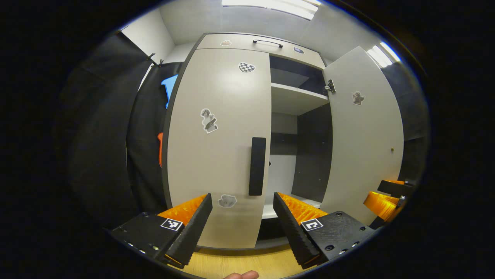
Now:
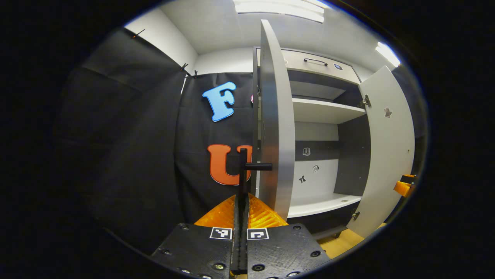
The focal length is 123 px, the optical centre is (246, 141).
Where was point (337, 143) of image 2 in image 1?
[295, 136]
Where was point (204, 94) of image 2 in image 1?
[162, 82]
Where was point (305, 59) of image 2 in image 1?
[255, 41]
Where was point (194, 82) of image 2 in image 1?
[157, 71]
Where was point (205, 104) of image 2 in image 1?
[162, 92]
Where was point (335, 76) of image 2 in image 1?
[293, 59]
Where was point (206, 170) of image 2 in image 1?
[156, 159]
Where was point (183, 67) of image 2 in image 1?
[150, 57]
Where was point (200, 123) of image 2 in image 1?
[154, 111]
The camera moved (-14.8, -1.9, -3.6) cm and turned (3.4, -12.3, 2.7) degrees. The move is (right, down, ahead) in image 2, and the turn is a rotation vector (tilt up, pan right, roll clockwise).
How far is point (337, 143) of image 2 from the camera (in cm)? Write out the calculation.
Same point in image 1: (295, 136)
Lens distortion: too large to triangulate
Estimated depth ≈ 56.7 cm
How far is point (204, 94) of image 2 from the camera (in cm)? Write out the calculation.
Same point in image 1: (162, 82)
Lens distortion: too large to triangulate
Estimated depth ≈ 79.3 cm
